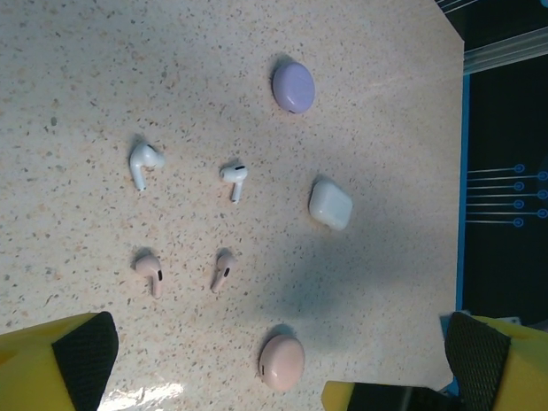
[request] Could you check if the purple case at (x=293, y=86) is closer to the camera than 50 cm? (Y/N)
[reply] Y
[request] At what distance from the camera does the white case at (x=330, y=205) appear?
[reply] 36.3 cm
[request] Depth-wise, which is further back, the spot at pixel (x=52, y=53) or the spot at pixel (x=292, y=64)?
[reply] the spot at pixel (x=292, y=64)
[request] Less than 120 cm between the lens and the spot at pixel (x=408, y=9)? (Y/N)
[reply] Y
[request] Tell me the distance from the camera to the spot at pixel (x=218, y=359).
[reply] 28.7 cm
